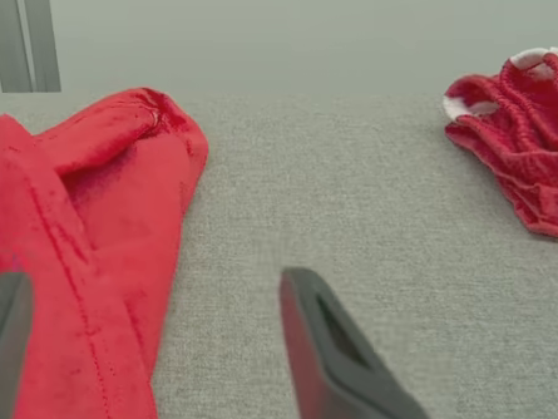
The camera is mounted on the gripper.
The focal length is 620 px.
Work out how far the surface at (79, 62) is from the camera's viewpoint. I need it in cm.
Maybe 74.2cm.
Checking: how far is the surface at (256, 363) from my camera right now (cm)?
The camera is 23.1cm from the surface at (256, 363).
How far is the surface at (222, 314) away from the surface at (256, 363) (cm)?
2.7cm or so.
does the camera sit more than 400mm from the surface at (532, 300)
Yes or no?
No
